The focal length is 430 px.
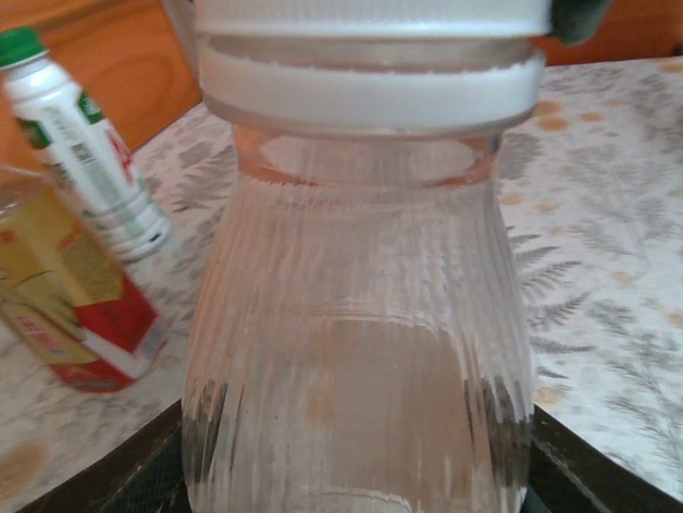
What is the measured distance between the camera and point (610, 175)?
0.354 m

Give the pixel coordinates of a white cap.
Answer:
(370,82)

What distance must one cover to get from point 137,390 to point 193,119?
521 millimetres

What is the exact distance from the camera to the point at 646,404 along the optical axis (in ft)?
0.696

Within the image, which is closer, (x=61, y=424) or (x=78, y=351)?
(x=78, y=351)

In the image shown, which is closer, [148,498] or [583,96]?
[148,498]

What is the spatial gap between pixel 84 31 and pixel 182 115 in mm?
175

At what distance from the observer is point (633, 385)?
22.1 centimetres

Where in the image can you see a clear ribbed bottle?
(354, 354)

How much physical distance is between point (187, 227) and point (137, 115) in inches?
14.31

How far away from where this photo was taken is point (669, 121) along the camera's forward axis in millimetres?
395

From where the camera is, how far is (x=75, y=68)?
59.0 cm

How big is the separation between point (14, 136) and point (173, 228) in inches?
10.93

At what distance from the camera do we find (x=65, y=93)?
32.6 centimetres

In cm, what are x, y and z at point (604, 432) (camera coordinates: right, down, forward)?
(13.0, 8.7, 20.7)

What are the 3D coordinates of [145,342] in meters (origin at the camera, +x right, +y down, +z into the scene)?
(-0.137, 0.060, 0.296)

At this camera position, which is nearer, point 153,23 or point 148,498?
point 148,498

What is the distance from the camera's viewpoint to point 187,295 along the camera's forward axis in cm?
35.6

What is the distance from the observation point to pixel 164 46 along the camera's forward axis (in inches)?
28.44
